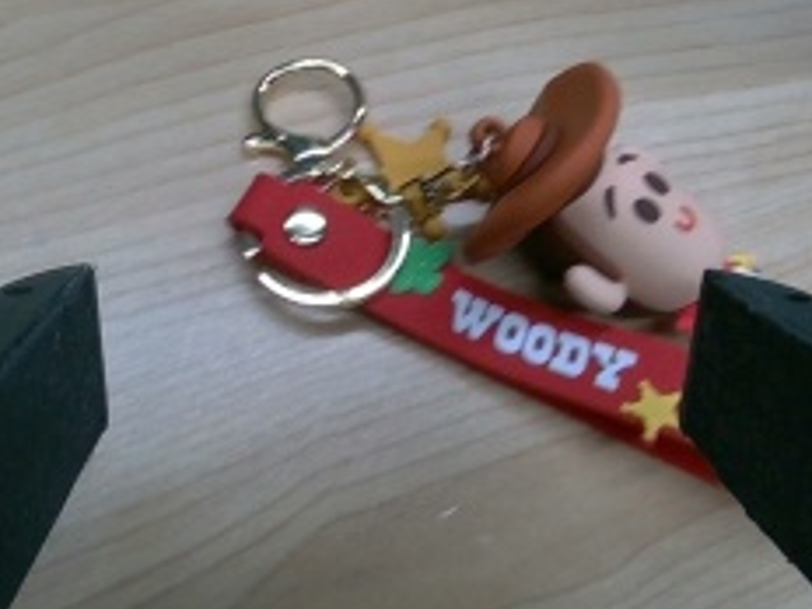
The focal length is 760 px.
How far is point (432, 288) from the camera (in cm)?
13.8
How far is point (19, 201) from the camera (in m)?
0.142
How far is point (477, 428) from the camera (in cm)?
13.1
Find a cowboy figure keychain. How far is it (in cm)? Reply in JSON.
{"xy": [341, 225], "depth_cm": 14.0}
